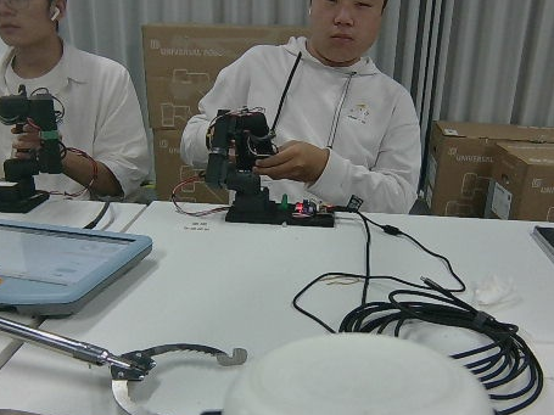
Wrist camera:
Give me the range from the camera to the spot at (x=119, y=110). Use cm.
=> Looks like 148.2 cm.
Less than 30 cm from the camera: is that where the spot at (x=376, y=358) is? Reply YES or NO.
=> YES
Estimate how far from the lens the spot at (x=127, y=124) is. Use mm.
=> Roughly 1492 mm.
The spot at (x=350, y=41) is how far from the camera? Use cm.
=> The camera is 131.4 cm from the spot at (x=350, y=41).
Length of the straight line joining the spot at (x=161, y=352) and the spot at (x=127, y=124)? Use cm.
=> Roughly 97.3 cm in a straight line.
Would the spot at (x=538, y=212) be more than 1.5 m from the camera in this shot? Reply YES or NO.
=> YES
